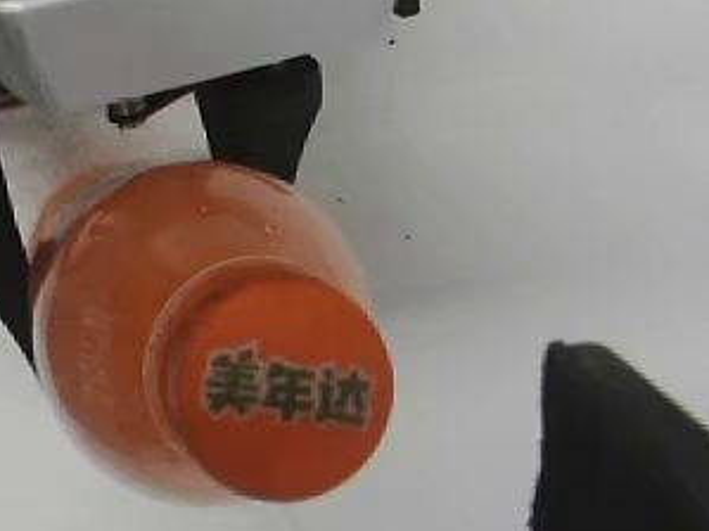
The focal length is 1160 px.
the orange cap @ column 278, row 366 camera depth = 144 mm
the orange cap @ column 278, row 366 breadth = 29 mm
